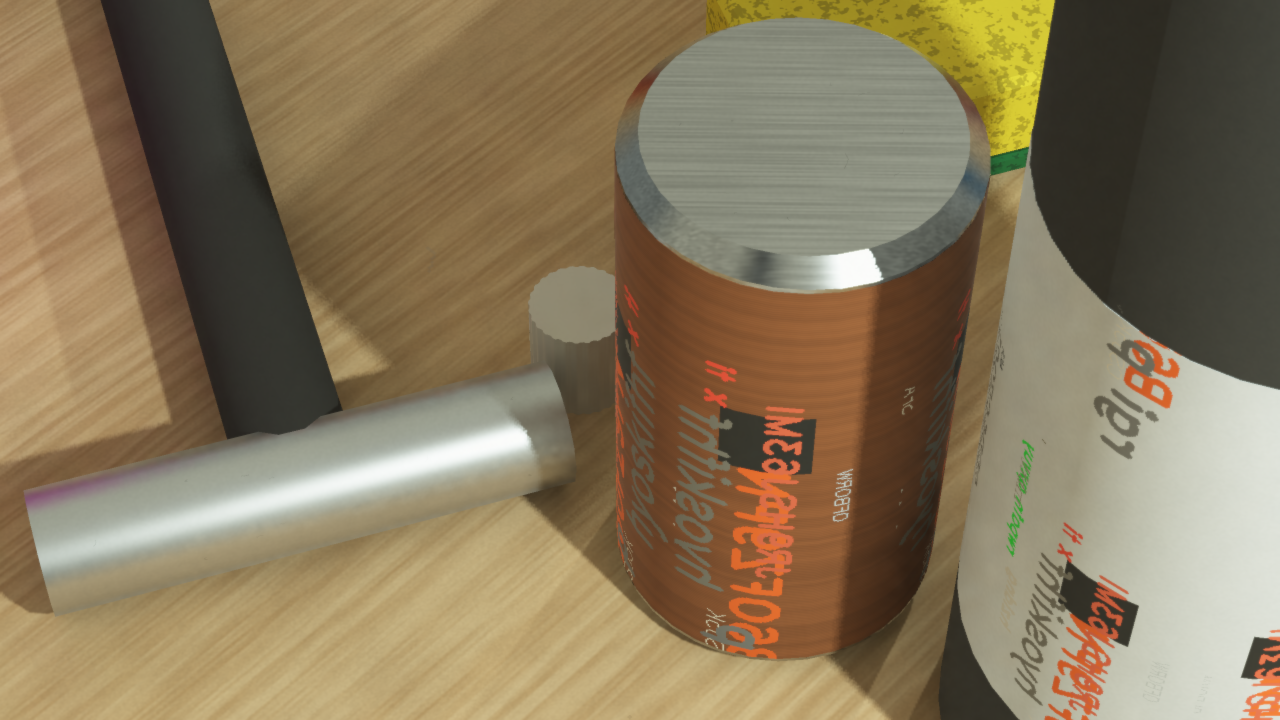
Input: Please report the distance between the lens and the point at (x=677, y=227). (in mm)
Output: 444mm
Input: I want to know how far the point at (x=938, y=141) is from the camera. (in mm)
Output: 455mm
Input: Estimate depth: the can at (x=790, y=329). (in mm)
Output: 446mm
